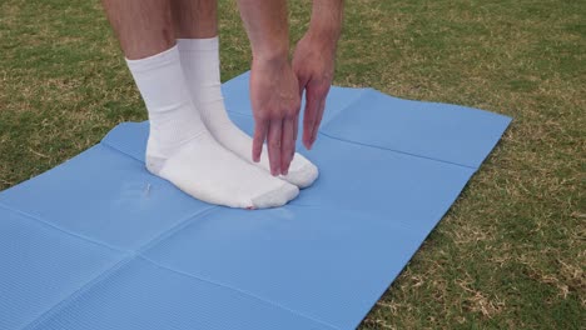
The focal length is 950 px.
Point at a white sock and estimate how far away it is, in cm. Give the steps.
Location: (195, 143)
Endpoints: (127, 60), (252, 208)
Size in the image = √((252 − 127)² + (208 − 60)²) = 194 px
True size ≈ 31.0 cm
Distance from the camera = focal length × true size / size in the image = 950 × 31.0 / 194 = 151.8 cm
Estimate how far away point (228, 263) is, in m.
1.34
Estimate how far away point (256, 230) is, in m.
1.41
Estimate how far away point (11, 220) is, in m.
1.44
